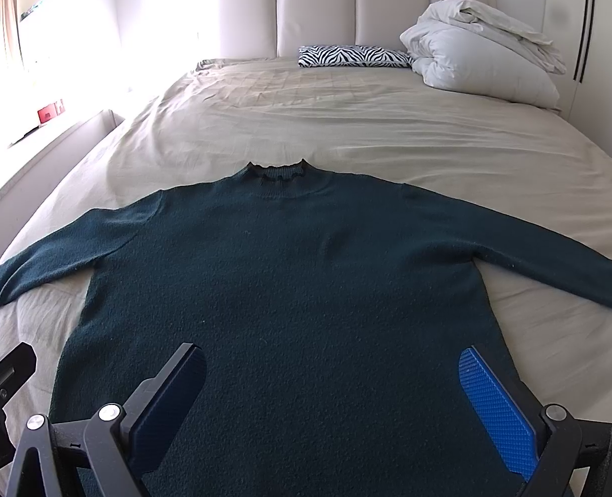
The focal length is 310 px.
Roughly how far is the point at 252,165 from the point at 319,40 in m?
1.465

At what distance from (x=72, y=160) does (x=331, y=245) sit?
170.7 centimetres

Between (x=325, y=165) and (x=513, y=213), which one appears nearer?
(x=513, y=213)

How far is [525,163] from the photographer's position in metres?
0.594

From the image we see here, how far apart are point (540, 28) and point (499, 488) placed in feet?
8.274

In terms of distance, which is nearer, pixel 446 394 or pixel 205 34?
pixel 446 394

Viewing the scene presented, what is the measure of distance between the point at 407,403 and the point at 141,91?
2244 mm

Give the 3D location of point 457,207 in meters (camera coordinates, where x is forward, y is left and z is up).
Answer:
(0.448, -0.237, 0.066)

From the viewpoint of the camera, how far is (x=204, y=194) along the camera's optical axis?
0.504m

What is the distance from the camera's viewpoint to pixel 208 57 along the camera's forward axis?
1648mm

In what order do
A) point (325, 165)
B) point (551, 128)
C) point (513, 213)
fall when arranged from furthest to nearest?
point (551, 128) → point (325, 165) → point (513, 213)

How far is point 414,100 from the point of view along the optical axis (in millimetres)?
926

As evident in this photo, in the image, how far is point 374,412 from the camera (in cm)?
24.1

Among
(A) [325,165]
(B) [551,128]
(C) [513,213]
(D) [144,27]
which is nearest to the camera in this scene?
(C) [513,213]

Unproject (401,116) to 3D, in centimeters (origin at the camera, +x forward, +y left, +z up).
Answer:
(79.0, -25.9, 37.0)

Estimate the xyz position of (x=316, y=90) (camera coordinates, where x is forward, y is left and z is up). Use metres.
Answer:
(1.032, -0.029, 0.571)

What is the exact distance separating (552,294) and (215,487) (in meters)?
0.436

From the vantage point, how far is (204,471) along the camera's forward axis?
20.2 centimetres

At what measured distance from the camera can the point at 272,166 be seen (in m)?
0.568

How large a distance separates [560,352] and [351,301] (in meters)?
0.257

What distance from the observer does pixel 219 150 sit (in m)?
0.640

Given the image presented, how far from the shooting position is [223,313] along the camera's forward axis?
329mm

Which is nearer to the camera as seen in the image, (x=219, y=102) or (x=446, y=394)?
(x=446, y=394)
